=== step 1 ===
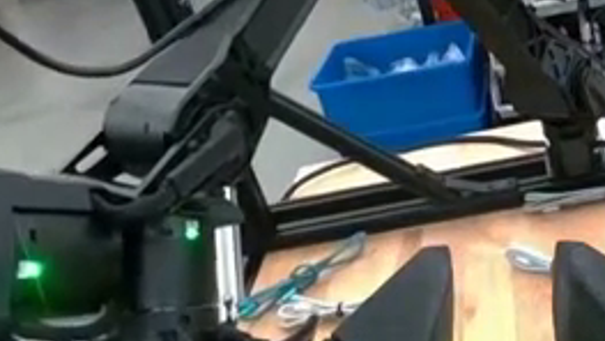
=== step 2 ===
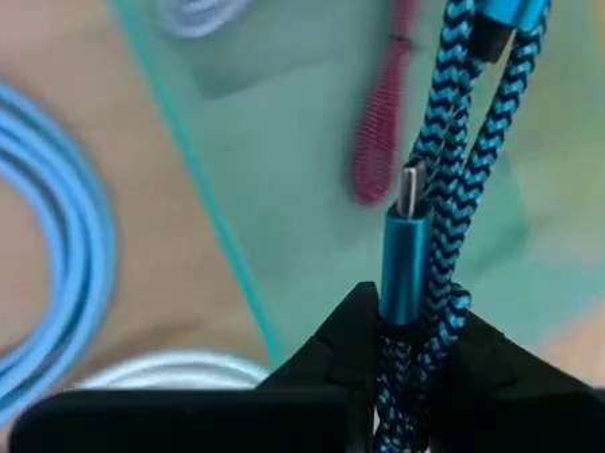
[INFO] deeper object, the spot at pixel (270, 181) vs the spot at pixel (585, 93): The spot at pixel (585, 93).
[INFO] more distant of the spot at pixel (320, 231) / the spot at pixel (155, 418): The spot at pixel (320, 231).
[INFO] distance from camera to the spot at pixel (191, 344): 0.21m.
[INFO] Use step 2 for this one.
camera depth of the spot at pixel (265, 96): 0.21m.
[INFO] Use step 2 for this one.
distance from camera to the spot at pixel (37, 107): 0.19m.
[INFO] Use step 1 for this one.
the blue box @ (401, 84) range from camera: 2.40m.
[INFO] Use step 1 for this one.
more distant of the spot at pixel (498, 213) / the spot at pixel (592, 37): The spot at pixel (592, 37).
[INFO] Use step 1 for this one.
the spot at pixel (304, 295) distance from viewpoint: 0.76m.
